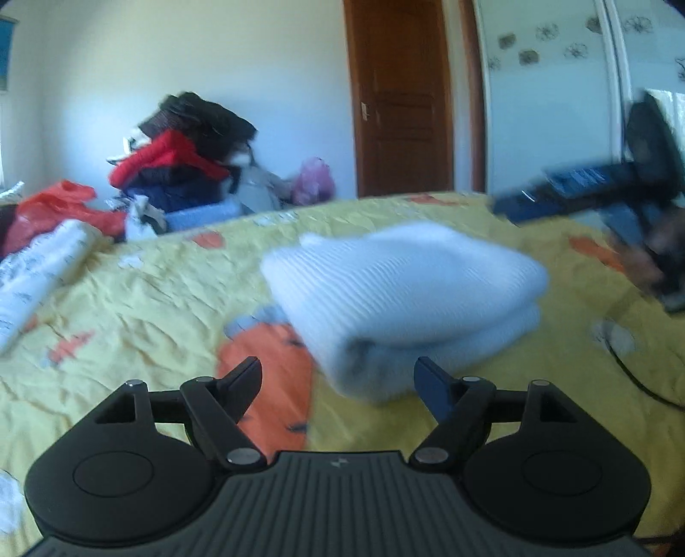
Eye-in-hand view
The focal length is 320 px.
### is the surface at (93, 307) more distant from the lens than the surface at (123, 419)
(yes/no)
yes

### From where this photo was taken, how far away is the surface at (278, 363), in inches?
around 10.1 inches

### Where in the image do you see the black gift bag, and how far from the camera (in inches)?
not in this picture

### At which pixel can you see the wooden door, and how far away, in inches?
(398, 99), 88.0 inches

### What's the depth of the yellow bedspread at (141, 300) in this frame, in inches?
around 14.4 inches

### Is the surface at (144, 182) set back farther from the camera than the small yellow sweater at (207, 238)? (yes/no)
can't see any small yellow sweater

